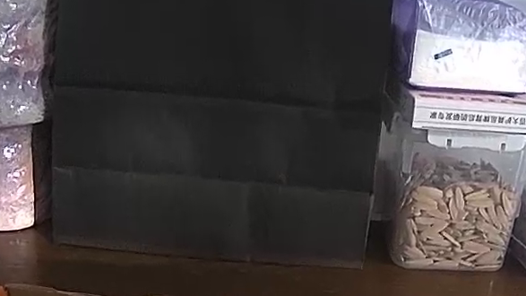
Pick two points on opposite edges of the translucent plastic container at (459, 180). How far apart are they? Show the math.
Actual span ≈ 10.1 cm
Edges: (396, 195), (519, 205)
Span in the image = √((519 - 396)² + (205 - 195)²) = 123 px
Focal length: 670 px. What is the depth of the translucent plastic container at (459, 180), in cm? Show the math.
Depth = focal length · actual span / span in the image = 670 · 10.1 / 123 = 55.0 cm
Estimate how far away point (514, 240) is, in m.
0.563
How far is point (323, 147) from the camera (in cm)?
50.3
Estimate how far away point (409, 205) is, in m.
0.516
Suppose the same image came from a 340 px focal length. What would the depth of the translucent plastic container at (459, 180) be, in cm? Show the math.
Depth = focal length · actual span / span in the image = 340 · 10.1 / 123 = 27.9 cm
